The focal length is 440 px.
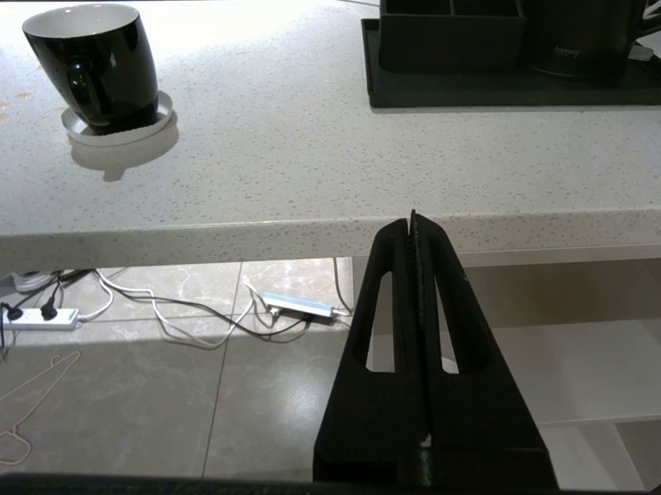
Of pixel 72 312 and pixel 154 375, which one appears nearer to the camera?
pixel 154 375

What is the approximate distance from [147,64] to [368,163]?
220 mm

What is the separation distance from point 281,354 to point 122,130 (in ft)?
2.897

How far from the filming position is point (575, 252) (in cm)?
33.8

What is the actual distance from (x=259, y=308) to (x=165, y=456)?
0.437 metres

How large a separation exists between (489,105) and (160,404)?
1.056 meters

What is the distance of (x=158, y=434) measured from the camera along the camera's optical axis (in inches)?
42.59

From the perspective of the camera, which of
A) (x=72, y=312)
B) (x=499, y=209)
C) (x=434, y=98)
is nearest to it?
(x=499, y=209)

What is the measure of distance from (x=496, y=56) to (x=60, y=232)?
46.1cm

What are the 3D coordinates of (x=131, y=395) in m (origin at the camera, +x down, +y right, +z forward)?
(0.376, -0.502, 1.155)

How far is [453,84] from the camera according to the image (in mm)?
473

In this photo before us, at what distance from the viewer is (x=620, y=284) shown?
2.243 ft

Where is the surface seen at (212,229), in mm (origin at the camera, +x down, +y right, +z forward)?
(-13, -84, 325)

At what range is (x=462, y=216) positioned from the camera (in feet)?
1.040

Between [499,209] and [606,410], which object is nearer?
[499,209]

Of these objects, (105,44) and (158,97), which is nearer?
(105,44)

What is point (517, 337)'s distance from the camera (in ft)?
2.087

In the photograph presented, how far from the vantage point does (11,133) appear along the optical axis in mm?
452

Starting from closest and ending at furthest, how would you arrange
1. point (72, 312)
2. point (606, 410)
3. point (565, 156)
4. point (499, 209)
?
point (499, 209) < point (565, 156) < point (606, 410) < point (72, 312)

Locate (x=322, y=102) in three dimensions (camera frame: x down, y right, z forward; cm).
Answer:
(-15.3, -0.7, 46.5)

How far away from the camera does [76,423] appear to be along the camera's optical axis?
112.1cm

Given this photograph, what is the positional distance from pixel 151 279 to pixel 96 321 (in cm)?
18.8

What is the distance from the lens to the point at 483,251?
335 millimetres
